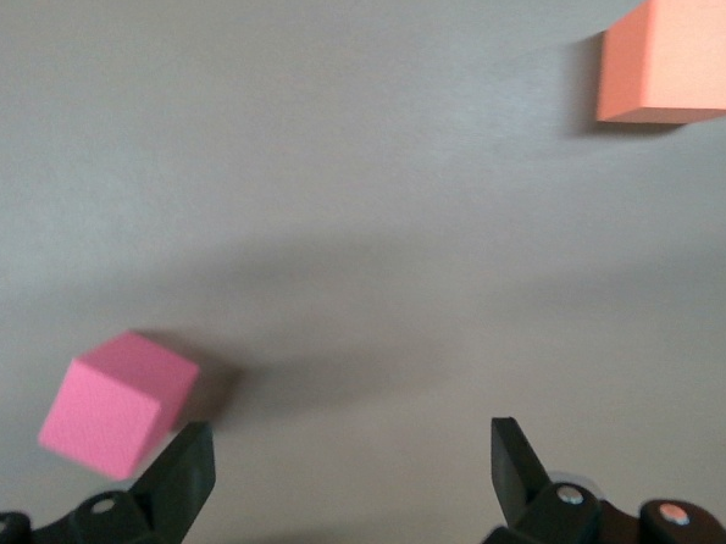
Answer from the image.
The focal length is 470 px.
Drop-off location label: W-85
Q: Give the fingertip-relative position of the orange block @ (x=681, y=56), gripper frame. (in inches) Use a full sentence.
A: Your fingertips get to the orange block @ (x=681, y=56) if you move the hand 6.9 inches right, 6.2 inches up and 4.4 inches forward.
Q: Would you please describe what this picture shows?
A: A pink block and an orange block rest on a plain grey surface, with the two black fingers of a gripper at the bottom edge.
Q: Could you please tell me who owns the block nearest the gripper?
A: The photo can't show that.
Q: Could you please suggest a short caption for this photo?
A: Two bright blocks and a black gripper
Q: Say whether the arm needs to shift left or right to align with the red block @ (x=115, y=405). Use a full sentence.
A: From the hand's current position, the red block @ (x=115, y=405) is to the left.
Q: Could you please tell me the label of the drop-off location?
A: W-85
